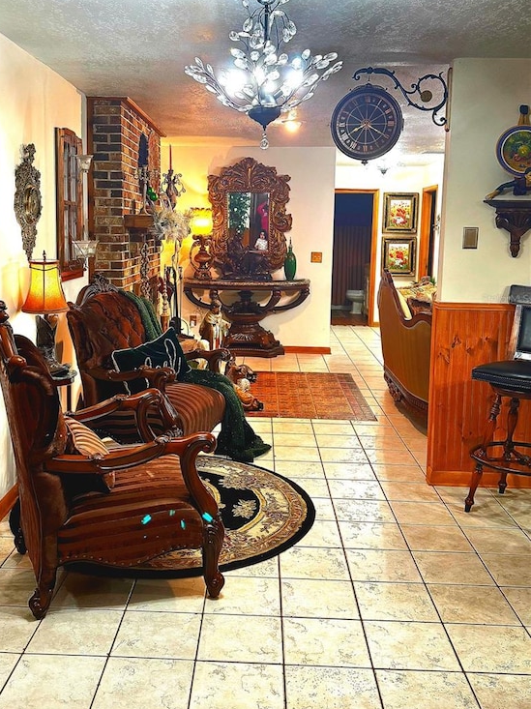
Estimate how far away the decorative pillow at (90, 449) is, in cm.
269.3
